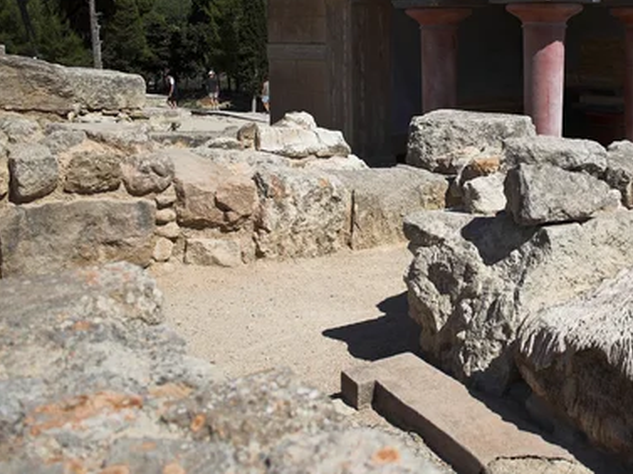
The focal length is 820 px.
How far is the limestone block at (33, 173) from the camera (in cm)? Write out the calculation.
Opposite edges: (31, 144), (31, 202)
Actual size ≈ 31.9 cm
Apparent size = 202 - 144 = 58 px
Depth = focal length × actual size / apparent size = 820 × 31.9 / 58 = 451.0 cm
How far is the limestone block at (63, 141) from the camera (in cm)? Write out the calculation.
Opposite edges: (41, 139), (86, 139)
Actual size ≈ 25.8 cm
Apparent size = 86 - 41 = 45 px
Depth = focal length × actual size / apparent size = 820 × 25.8 / 45 = 470.1 cm
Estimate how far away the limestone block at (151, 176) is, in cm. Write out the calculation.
Opposite edges: (122, 174), (174, 174)
Actual size ≈ 31.5 cm
Apparent size = 174 - 122 = 52 px
Depth = focal length × actual size / apparent size = 820 × 31.5 / 52 = 496.7 cm
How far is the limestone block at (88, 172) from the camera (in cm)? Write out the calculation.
Opposite edges: (64, 173), (121, 173)
Actual size ≈ 32.9 cm
Apparent size = 121 - 64 = 57 px
Depth = focal length × actual size / apparent size = 820 × 32.9 / 57 = 473.3 cm
